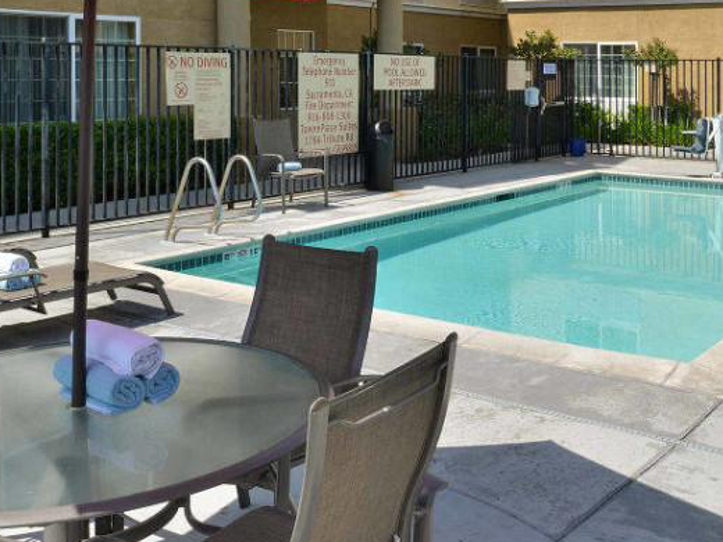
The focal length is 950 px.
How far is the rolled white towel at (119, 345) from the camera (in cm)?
288.7
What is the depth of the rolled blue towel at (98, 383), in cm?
285.5
